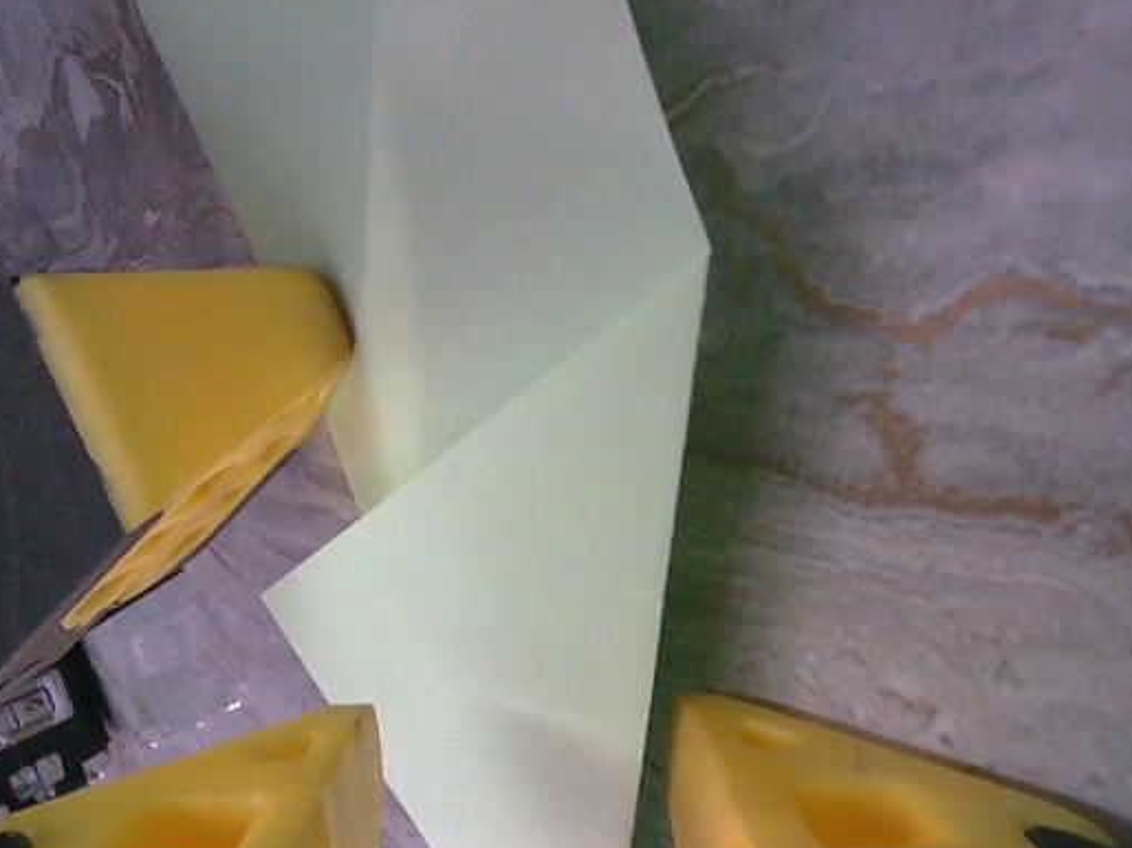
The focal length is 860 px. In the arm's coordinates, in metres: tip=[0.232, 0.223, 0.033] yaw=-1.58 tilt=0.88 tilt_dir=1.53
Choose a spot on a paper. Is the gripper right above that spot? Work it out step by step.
Paper: at (408, 67)
Spot straight below the gripper: (608, 687)
Error right in the picture ≈ -0.033 m
Error up in the picture ≈ 0.067 m
Picture right, in the arm's axes = (cos(yaw), sin(yaw)) = (cos(-1.58), sin(-1.58)) = (-0.009, -1.000)
Picture up, in the arm's axes = (-sin(yaw), cos(yaw)) = (1.000, -0.009)
Move = error right × picture right + error up × picture up = -0.033 × (-0.009, -1.000) + 0.067 × (1.000, -0.009) = (0.067, 0.032) m
New position = tip + move = (0.232, 0.223) + (0.067, 0.032) = (0.299, 0.255) m
Length of the move = √(0.067² + 0.032²) = 0.074 m
Lined up (within 0.02 m)? 0.074 ≥ 0.02, so no
